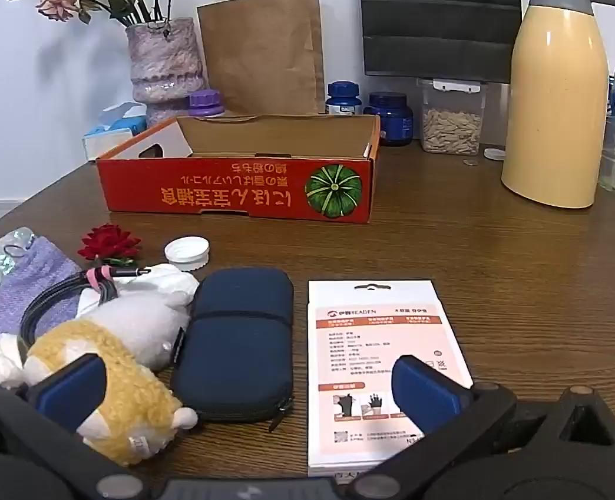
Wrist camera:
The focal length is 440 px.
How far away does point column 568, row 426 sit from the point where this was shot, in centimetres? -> 7.4 cm
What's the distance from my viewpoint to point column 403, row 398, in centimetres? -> 12.5 cm
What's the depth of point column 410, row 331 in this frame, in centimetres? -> 27.2 cm
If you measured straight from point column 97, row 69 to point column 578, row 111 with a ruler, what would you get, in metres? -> 0.892 m
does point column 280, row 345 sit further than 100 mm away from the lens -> yes
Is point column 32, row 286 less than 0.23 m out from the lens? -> no
